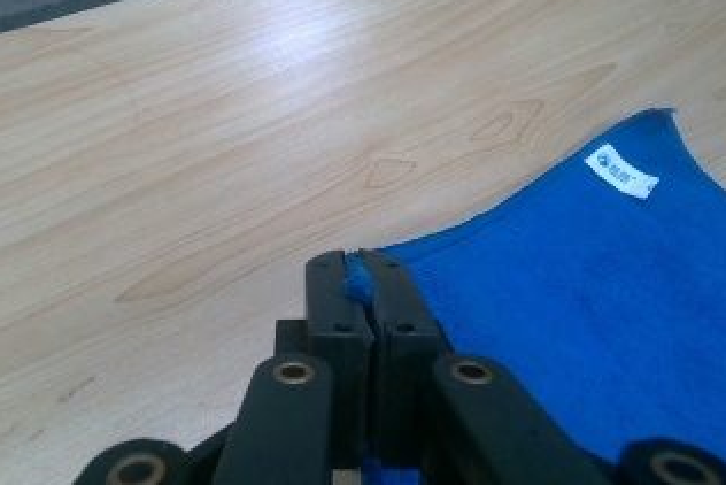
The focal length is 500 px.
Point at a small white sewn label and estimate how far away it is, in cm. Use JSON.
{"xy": [621, 171], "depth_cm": 25.8}
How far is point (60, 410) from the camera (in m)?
0.177
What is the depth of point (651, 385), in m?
0.202
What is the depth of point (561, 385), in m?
0.199
